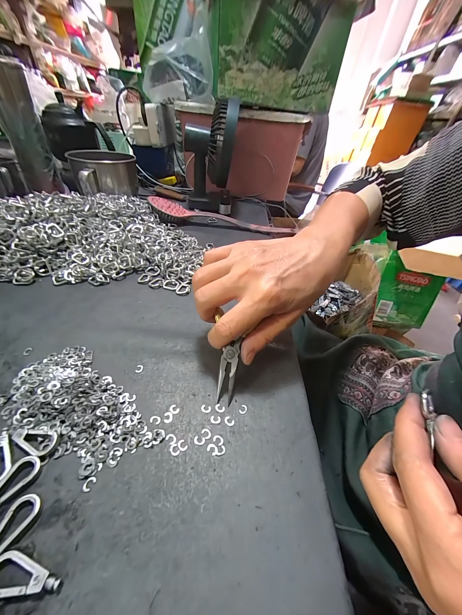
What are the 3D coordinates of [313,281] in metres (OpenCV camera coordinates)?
(0.068, -0.021, 0.188)

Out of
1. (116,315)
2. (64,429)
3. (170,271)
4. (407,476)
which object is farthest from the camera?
(170,271)

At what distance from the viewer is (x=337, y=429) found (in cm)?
33.9

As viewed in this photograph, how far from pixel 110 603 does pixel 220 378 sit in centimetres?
13.0

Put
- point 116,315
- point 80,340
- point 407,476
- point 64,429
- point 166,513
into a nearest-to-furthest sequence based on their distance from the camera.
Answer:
point 407,476
point 166,513
point 64,429
point 80,340
point 116,315

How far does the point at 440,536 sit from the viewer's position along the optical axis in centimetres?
10.0

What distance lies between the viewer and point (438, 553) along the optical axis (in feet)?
0.321

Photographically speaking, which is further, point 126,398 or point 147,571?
point 126,398

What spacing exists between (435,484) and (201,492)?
130 millimetres

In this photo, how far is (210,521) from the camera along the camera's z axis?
139mm

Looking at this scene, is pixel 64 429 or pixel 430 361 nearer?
pixel 64 429

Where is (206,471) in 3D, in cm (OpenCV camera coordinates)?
(-1.7, 11.4, 15.8)

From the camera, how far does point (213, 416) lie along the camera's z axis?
0.612 feet

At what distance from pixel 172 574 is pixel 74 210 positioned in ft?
1.481

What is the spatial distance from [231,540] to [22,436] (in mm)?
156

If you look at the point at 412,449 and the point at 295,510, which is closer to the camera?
the point at 412,449

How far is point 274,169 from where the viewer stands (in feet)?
2.040

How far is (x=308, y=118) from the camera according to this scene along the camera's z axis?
55.6cm

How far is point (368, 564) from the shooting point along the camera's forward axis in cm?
23.0

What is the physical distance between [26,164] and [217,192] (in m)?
0.402

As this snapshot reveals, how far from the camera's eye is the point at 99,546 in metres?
0.127

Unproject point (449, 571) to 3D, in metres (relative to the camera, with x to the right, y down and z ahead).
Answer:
(0.090, 0.109, 0.093)

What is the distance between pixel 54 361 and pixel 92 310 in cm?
7.7
